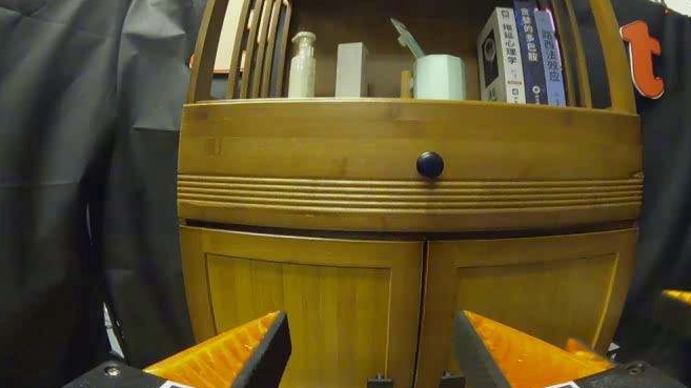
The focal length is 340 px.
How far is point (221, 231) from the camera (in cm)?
32.1
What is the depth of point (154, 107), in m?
0.649
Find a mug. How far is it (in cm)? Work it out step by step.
Location: (439, 70)
Edges: (412, 77), (464, 77)
Size in the image = 464 - 412 = 52 px
Real size ≈ 7.4 cm
Depth = focal length × real size / size in the image = 340 × 7.4 / 52 = 48.4 cm
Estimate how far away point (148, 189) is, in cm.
62.8
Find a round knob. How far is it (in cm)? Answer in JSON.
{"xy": [429, 162], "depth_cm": 30.3}
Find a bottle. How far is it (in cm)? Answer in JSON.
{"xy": [303, 62], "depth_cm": 53.9}
